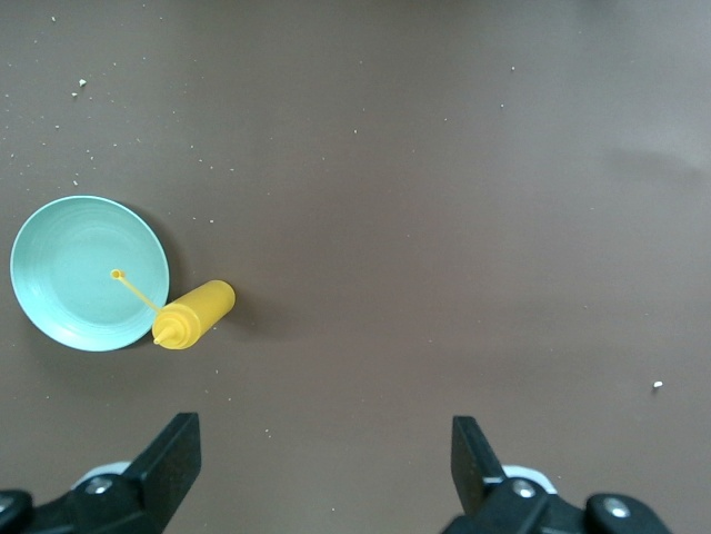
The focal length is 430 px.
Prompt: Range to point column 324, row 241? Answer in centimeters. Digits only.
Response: 55.5

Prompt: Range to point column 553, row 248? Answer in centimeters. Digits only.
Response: 55.9

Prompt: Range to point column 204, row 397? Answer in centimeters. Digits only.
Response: 58.6

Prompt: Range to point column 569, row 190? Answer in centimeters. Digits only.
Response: 54.9

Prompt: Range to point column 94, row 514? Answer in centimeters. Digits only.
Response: 9.5

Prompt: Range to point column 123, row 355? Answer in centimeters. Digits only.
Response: 57.7

